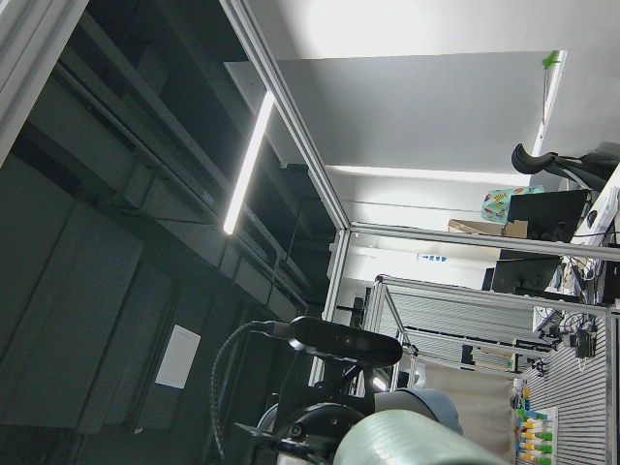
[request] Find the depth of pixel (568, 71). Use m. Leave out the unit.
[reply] 3.15
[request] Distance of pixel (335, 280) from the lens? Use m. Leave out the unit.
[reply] 1.59
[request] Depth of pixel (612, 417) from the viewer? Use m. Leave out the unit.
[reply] 1.60
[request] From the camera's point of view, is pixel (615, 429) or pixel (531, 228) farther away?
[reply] pixel (531, 228)
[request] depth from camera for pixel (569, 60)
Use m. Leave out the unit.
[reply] 3.06
